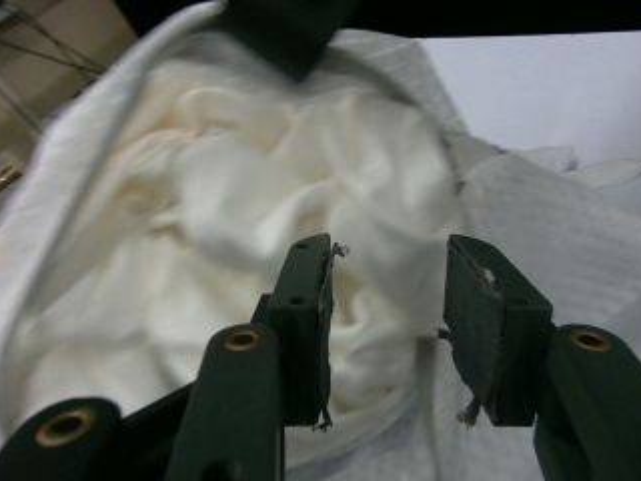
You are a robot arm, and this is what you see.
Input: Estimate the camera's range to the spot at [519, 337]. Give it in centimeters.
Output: Close to 7.1 cm.
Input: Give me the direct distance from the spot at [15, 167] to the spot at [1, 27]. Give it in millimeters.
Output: Just about 646 mm.
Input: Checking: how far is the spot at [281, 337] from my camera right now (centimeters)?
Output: Roughly 7.5 cm from the viewpoint.
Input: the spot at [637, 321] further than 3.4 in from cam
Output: Yes.
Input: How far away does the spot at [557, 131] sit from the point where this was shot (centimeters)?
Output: The spot at [557, 131] sits about 27.8 cm away.
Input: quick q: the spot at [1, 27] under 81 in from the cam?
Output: Yes.
